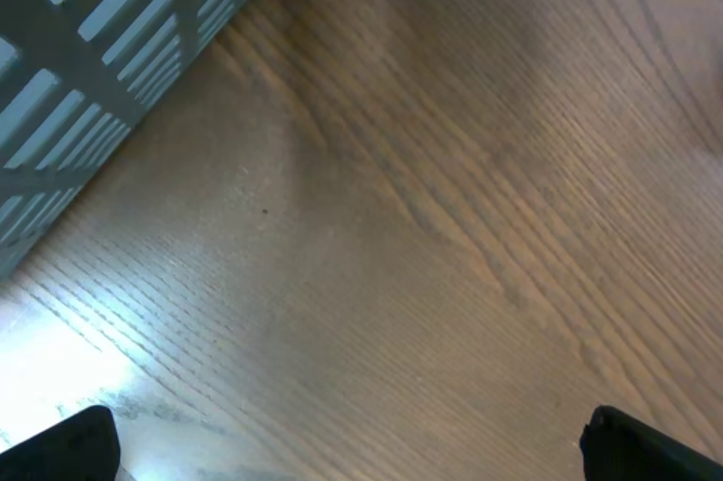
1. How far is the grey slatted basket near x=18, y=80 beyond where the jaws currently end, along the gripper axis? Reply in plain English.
The axial distance from the jaws to the grey slatted basket near x=18, y=80 is 4.7 cm.
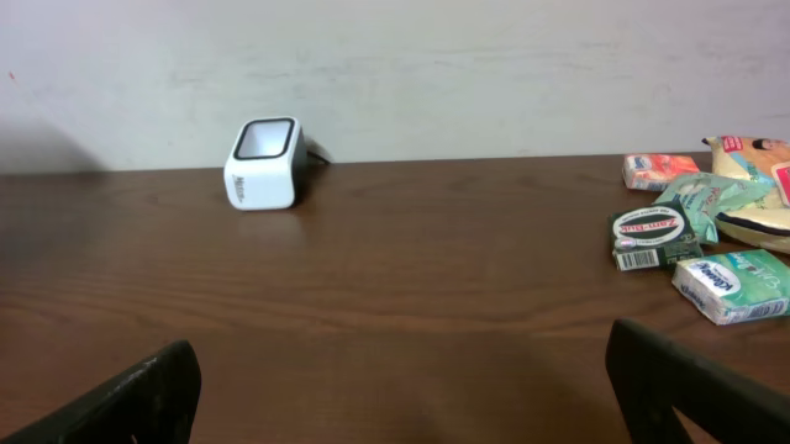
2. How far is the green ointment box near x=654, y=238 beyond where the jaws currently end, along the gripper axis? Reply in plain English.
The axial distance from the jaws to the green ointment box near x=654, y=238 is 24.2 cm.
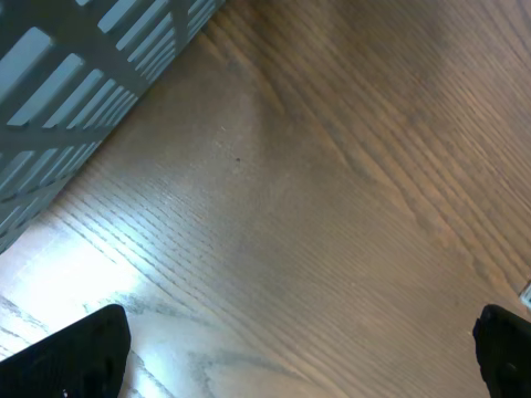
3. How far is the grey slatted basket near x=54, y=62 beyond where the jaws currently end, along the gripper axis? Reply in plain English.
The axial distance from the jaws to the grey slatted basket near x=54, y=62 is 4.7 cm.
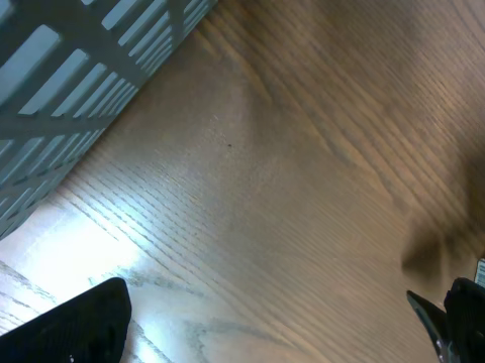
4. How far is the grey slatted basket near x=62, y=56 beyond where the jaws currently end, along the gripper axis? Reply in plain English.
The axial distance from the jaws to the grey slatted basket near x=62, y=56 is 4.8 cm.
